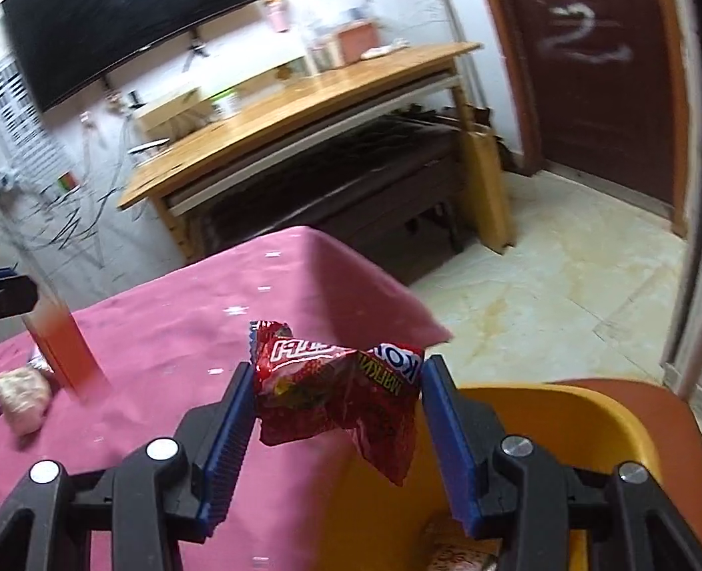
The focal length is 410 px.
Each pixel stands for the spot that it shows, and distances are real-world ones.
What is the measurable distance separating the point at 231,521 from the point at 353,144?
138.5cm

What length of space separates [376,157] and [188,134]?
0.781 meters

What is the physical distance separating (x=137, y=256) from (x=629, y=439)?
69.74 inches

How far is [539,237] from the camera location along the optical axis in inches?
56.26

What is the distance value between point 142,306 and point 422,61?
3.422 feet

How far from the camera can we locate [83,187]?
1.373 metres

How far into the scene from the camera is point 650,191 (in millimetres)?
1244

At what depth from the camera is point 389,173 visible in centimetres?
119.8

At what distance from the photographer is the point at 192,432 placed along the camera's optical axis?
8.2 cm

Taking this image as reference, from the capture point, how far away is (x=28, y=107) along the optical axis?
113.4 centimetres

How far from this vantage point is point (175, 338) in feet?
0.979

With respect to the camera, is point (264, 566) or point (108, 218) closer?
point (264, 566)

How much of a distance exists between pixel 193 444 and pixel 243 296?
239 mm

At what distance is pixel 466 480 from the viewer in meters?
0.070

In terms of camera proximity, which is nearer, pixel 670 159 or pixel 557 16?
pixel 670 159

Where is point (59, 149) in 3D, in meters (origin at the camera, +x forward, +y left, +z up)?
(1.269, 1.164, 0.532)

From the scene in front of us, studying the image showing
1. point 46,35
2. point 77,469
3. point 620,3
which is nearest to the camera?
point 77,469

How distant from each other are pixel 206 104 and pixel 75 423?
1471 mm

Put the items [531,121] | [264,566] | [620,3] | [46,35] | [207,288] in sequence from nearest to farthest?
[264,566], [207,288], [620,3], [46,35], [531,121]

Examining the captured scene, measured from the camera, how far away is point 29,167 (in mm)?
1239

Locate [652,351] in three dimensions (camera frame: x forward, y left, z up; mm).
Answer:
(883, -819, -188)

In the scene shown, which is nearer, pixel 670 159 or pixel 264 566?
pixel 264 566

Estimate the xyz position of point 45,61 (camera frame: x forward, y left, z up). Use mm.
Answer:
(1049, 1151, 837)
